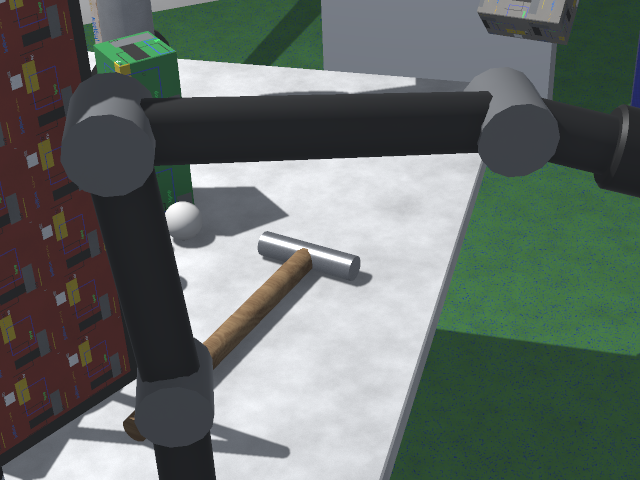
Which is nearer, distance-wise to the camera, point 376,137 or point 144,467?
point 376,137

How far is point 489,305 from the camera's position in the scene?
2126 millimetres

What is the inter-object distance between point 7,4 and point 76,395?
11.75 inches

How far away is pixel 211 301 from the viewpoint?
1118 mm

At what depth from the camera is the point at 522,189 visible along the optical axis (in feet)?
8.168

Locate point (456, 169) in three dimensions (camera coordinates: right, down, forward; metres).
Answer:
(0.165, -0.085, 1.327)

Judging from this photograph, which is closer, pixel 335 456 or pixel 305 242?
pixel 335 456

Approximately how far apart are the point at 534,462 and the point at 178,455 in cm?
110.6

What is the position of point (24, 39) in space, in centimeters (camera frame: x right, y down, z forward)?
(-18.0, -12.2, 66.8)

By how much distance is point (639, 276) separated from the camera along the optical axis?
2.187 meters

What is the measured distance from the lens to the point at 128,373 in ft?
2.765

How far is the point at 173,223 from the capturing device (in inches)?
46.91

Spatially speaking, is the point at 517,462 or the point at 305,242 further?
the point at 517,462

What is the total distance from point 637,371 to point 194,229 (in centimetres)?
105.1

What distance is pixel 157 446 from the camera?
78.0 cm

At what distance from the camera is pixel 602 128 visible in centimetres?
72.6

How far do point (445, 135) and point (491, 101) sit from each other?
0.135 ft
